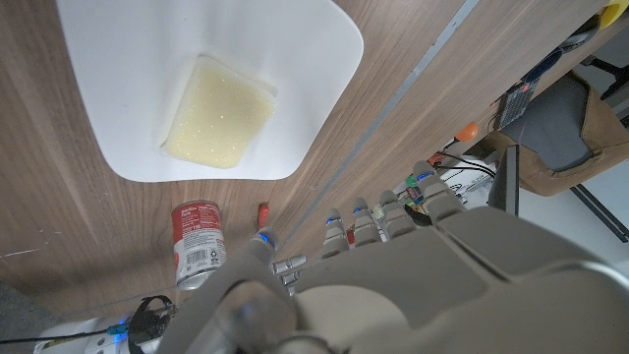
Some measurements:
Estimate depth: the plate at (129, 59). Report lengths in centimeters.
Around 15.0 cm.
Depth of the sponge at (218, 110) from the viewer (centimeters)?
Around 19.5 cm.
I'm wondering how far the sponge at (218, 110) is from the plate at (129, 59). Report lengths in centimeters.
Around 6.4 cm.
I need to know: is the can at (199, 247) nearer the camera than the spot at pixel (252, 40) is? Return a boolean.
False
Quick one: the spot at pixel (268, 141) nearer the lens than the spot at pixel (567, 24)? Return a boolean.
True
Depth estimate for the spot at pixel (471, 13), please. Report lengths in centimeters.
Around 24.3 cm.
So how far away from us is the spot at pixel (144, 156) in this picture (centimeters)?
Around 20.8 cm.
